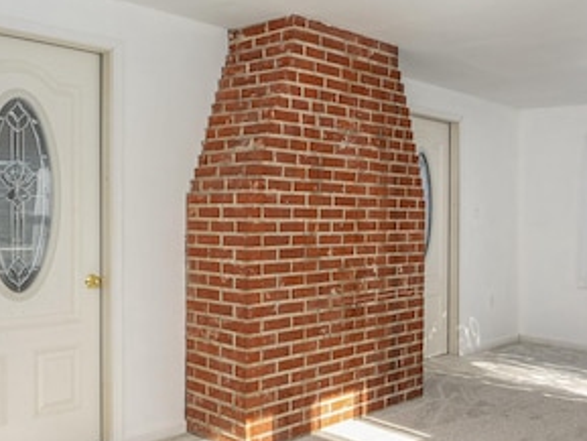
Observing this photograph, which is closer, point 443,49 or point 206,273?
point 206,273

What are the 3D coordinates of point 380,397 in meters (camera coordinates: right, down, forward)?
(0.55, 1.11, 4.30)

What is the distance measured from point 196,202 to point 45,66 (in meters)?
1.05

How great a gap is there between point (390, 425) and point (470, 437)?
0.46 meters

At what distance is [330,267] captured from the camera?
3.92m

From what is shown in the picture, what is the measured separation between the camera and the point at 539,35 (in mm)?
4009

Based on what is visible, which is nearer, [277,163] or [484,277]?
[277,163]

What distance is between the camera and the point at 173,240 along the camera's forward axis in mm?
3763

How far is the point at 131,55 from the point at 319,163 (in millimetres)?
1171

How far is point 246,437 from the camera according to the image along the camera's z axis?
3510mm

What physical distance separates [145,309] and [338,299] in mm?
1108

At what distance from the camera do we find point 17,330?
3238mm

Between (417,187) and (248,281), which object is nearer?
(248,281)

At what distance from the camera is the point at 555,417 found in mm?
4217

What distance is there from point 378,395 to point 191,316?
133cm

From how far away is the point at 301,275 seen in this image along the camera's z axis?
3759mm

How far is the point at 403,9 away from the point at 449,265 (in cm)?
296

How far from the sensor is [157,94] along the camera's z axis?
3627 mm

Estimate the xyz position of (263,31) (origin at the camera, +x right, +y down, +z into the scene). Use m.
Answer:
(-0.17, -1.05, 3.77)

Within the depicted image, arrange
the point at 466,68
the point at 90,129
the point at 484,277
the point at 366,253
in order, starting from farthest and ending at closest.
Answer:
the point at 484,277 > the point at 466,68 > the point at 366,253 > the point at 90,129

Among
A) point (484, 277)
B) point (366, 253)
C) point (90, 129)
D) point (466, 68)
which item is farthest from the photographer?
point (484, 277)

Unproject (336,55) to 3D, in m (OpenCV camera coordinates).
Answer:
(0.24, -0.94, 3.89)

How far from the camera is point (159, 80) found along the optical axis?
3.64 meters
